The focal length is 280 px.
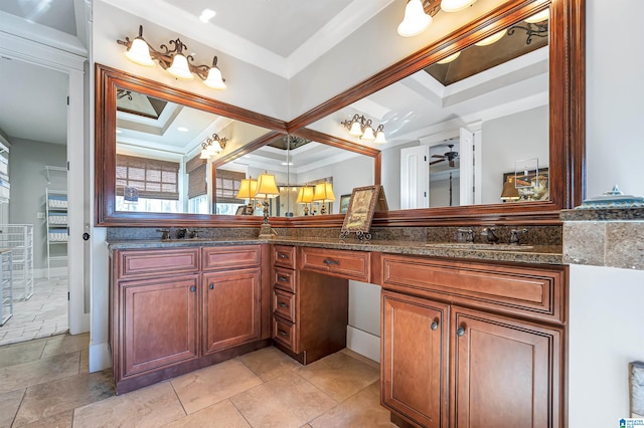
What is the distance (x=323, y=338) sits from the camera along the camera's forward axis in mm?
2193

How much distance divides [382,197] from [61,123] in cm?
551

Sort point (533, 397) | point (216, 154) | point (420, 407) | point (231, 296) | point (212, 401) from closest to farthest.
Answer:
point (533, 397) → point (420, 407) → point (212, 401) → point (231, 296) → point (216, 154)

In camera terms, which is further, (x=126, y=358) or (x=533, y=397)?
(x=126, y=358)

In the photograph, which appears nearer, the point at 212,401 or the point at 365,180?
the point at 212,401

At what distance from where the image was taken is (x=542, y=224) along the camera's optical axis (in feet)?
4.31

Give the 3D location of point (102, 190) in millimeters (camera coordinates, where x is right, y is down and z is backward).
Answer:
(-1551, -167, -1954)

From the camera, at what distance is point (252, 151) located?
2.81 meters

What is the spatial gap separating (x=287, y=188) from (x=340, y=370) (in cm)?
177

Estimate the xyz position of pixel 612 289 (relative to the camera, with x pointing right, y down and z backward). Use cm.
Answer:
(82, 21, -78)

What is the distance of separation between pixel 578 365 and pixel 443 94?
4.93 ft

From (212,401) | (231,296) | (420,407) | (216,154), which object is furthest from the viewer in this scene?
(216,154)

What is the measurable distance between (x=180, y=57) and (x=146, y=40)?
0.93 feet

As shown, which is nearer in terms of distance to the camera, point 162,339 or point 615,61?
point 615,61

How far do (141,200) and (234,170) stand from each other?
835 millimetres

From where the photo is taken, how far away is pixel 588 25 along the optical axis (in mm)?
1173

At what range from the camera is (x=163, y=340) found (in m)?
1.81

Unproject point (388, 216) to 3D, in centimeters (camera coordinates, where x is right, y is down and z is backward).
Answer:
(49, 2, -203)

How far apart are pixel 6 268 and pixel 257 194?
3.31 m

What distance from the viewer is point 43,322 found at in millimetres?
2914

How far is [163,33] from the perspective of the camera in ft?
7.26

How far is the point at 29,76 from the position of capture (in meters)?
3.12

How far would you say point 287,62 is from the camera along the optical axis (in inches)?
115
